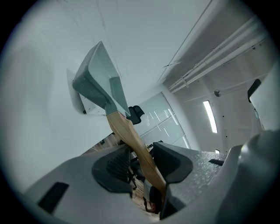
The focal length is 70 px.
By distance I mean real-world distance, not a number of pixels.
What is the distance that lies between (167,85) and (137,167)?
3030 mm

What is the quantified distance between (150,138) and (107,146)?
1699mm

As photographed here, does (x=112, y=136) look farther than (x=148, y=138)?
No

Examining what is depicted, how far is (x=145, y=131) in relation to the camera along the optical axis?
8.370 ft

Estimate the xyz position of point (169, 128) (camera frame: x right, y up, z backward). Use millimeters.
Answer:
(1251, -713, -2636)

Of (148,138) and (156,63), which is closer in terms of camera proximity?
(156,63)

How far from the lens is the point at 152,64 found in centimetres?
98.3

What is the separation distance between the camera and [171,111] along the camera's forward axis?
2665 millimetres

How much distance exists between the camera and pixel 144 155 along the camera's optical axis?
84 millimetres

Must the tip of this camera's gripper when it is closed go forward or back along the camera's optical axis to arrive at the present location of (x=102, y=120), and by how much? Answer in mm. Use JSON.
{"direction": "forward", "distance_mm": 296}

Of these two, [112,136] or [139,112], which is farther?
[112,136]

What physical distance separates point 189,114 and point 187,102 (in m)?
0.569

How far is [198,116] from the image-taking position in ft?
9.083

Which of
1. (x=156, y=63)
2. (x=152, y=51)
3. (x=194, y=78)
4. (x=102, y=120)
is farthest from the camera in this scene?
(x=194, y=78)

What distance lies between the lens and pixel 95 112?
1.017ft

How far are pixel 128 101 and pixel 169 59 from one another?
71.98 inches

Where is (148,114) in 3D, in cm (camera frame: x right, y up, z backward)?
(31.5, -7.3, -259.1)

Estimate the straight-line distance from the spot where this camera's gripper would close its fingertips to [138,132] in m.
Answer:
2.530

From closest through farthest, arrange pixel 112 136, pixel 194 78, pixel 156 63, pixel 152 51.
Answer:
pixel 152 51 < pixel 156 63 < pixel 194 78 < pixel 112 136

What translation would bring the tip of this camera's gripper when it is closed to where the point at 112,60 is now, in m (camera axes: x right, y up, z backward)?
(-0.291, 0.574, -0.422)

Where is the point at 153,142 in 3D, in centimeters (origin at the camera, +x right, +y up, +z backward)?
(54.4, -123.1, -255.9)

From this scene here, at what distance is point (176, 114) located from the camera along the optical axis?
2663mm

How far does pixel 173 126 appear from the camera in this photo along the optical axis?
8.698ft

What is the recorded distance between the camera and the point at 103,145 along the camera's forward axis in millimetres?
1273

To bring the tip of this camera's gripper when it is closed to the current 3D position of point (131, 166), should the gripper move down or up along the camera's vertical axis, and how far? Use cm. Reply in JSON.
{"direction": "down", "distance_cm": 108.5}

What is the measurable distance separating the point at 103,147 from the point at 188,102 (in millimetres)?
3640

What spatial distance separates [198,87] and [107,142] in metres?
3.771
